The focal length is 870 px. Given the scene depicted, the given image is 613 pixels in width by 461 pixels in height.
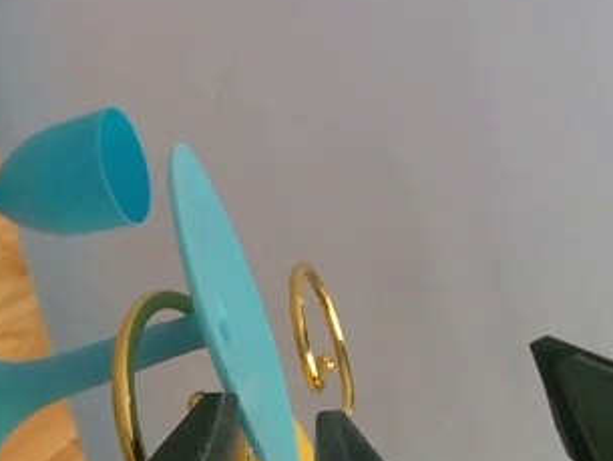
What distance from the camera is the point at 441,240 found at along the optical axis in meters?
0.780

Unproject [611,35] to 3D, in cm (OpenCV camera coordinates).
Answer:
(24.9, -15.8, 73.1)

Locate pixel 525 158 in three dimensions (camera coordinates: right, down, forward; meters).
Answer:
(0.187, -0.061, 0.758)

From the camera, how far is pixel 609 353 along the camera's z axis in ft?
2.533

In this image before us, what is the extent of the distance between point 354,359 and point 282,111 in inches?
9.30

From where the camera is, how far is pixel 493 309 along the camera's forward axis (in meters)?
0.782

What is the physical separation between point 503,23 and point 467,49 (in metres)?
0.035

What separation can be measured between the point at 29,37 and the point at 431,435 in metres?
0.527

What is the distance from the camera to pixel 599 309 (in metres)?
0.767

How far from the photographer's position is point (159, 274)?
82.7 cm

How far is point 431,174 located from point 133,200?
0.917 ft

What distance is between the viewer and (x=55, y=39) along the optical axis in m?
0.806

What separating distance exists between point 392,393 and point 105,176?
35.3 centimetres

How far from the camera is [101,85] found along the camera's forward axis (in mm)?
806

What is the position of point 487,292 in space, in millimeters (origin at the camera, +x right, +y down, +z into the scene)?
(161, 57, 781)

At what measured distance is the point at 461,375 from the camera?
0.797m

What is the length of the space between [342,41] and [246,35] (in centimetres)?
8.6

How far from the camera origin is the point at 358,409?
2.676 feet
